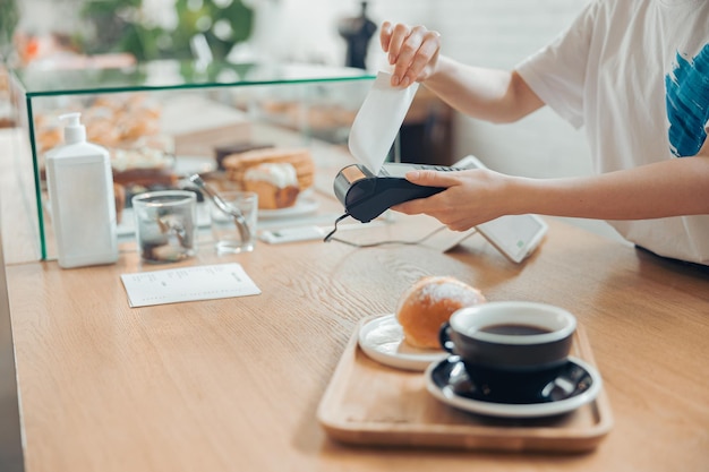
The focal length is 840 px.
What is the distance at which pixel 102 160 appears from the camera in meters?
1.42

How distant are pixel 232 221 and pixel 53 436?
2.49 ft

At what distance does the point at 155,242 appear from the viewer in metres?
1.48

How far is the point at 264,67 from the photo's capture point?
211cm

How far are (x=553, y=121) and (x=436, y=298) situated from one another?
2.39 metres

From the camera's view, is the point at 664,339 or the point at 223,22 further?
the point at 223,22

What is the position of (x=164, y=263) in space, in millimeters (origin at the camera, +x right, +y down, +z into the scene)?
(-335, 48, 1481)

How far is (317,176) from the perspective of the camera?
1935 millimetres

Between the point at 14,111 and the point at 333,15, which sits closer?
the point at 14,111

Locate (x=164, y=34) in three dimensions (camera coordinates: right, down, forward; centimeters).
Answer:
(-118, -125, 523)

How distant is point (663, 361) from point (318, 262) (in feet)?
2.13

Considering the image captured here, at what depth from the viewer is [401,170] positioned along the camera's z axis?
1312mm

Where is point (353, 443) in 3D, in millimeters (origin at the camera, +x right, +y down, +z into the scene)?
(-1, 204, 826)

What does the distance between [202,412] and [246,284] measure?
1.48ft

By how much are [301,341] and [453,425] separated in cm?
34

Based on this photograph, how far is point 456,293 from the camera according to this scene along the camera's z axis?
1.00m

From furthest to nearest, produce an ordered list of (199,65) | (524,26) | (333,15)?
(333,15) > (524,26) > (199,65)

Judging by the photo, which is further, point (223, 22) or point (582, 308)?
point (223, 22)

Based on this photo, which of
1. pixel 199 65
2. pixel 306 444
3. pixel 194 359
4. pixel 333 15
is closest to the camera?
pixel 306 444

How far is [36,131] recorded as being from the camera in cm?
160

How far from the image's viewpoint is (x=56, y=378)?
3.31 ft

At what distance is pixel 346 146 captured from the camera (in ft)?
6.59

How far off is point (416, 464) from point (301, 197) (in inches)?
43.7
